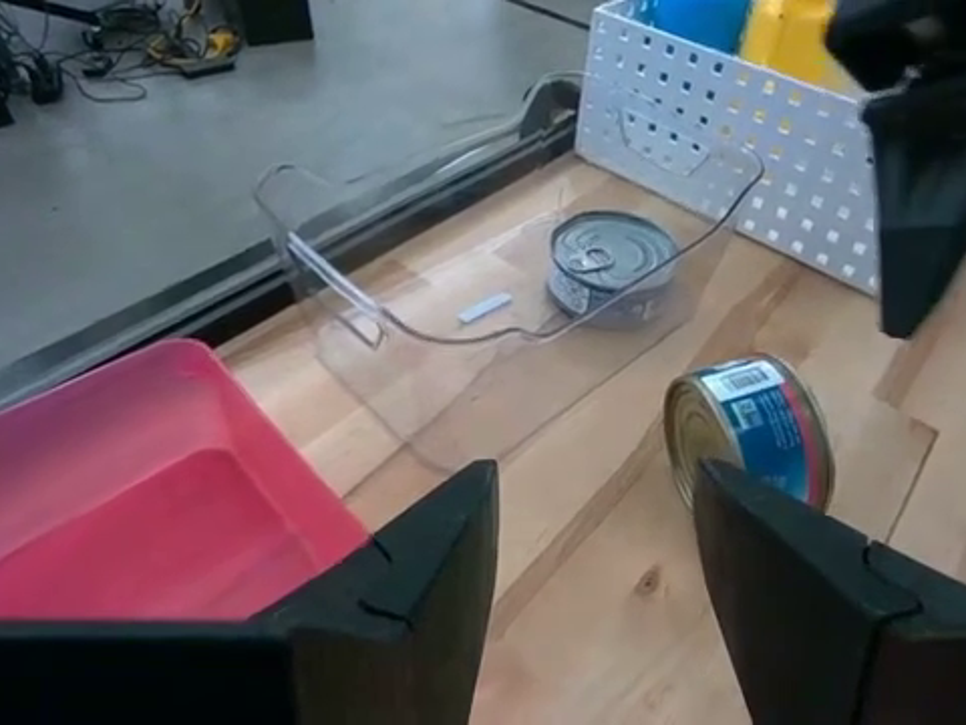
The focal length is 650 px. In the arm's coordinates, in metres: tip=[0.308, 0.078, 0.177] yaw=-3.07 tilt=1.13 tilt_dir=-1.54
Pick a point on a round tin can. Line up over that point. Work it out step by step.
Round tin can: pixel (743, 413)
Where the gripper would land: below the image
Offset right in the image ≈ 0.086 m
Offset up in the image ≈ 0.117 m
Image right, in the arm's axes = (cos(yaw), sin(yaw)) = (cos(-3.07), sin(-3.07)) = (-0.997, -0.072)
Image up, in the arm's axes = (-sin(yaw), cos(yaw)) = (0.072, -0.997)
Move = offset right * image right + offset up * image up = 0.086 * (-0.997, -0.072) + 0.117 * (0.072, -0.997) = (-0.077, -0.123) m
Goal = tip + move = (0.308, 0.078) + (-0.077, -0.123) = (0.231, -0.045) m
Length of the move = sqrt((-0.077)^2 + (-0.123)^2) = 0.145 m
Lined up before the move (within 0.02 m)? 0.145 >= 0.02, so no
